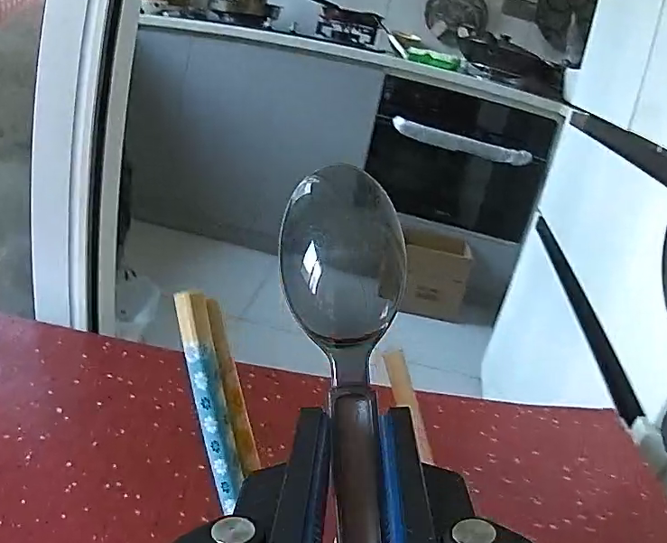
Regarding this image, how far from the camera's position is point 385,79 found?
171.0 cm

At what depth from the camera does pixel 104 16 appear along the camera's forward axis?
387mm

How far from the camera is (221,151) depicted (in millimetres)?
1895

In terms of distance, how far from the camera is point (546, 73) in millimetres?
1730

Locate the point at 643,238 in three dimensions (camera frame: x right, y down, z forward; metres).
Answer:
(0.432, -0.047, 0.692)

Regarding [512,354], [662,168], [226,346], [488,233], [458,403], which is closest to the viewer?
[226,346]

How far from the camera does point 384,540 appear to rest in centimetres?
9.7

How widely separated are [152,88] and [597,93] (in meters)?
1.470

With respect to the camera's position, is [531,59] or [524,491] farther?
[531,59]

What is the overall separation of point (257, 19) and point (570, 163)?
127.3 centimetres

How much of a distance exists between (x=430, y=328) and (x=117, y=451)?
1.462 m

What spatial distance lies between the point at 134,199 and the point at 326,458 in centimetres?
208.4

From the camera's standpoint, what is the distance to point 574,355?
2.773ft

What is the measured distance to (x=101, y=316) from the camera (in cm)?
53.8

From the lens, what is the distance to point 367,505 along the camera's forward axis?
0.102m

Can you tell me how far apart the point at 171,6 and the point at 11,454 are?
6.763 ft

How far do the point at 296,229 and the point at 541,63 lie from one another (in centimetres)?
185.0

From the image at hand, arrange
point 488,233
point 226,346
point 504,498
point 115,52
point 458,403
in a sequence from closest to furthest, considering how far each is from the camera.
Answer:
point 226,346 → point 504,498 → point 115,52 → point 458,403 → point 488,233

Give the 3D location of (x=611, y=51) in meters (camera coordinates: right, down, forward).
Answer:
(0.561, -0.453, 0.971)

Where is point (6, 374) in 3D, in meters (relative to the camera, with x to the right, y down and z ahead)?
(-0.271, 0.083, 0.398)

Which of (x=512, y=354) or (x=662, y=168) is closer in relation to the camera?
(x=662, y=168)

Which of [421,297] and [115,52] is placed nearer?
[115,52]

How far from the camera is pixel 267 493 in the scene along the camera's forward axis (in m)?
0.091
